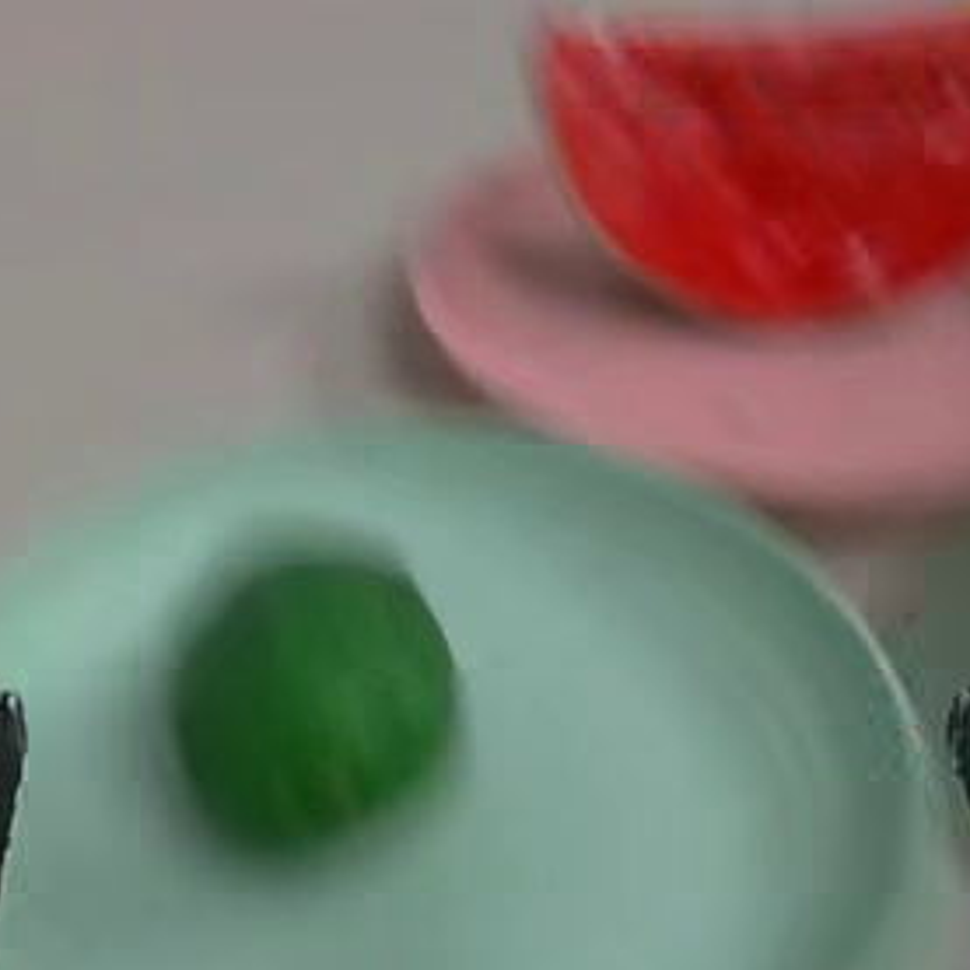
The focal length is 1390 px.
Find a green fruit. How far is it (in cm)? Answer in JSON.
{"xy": [313, 691], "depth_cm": 22.8}
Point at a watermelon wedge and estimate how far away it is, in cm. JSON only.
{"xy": [779, 173], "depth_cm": 35.9}
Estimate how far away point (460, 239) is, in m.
0.387
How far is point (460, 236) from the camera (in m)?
0.387
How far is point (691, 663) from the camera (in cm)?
27.5
